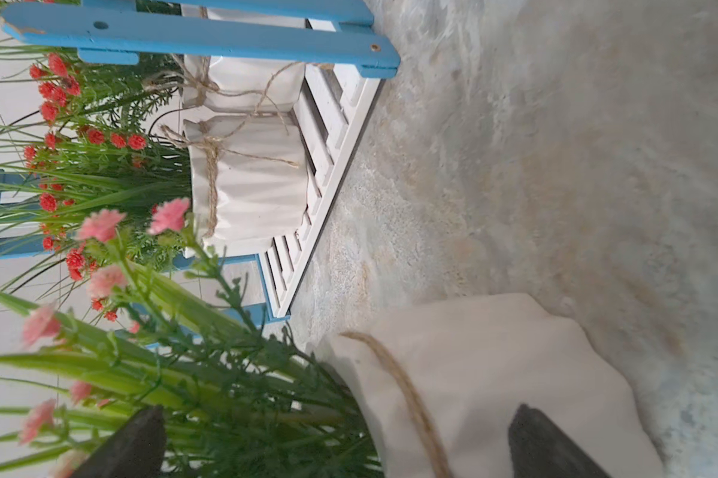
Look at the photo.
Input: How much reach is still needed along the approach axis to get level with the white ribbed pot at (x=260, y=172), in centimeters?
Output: 19.6
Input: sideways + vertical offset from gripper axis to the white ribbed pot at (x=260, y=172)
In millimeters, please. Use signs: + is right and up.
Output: [-56, -26]
